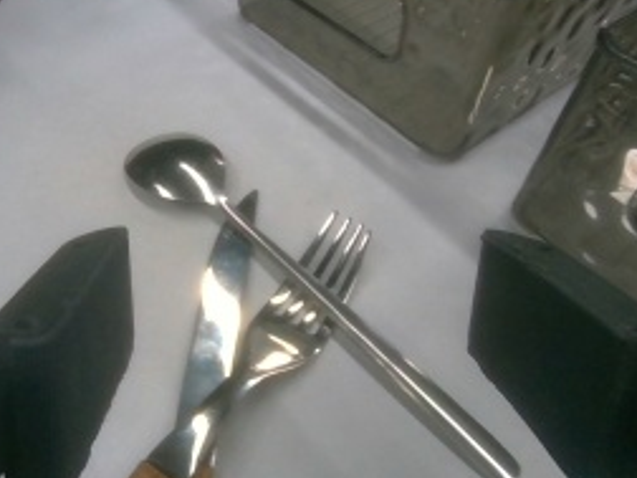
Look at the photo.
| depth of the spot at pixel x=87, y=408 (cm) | 7.4 |
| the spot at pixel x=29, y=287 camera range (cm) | 7.3 |
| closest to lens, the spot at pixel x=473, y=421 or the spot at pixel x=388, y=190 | spot at pixel x=473, y=421 |
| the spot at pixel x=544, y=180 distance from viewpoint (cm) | 19.9 |
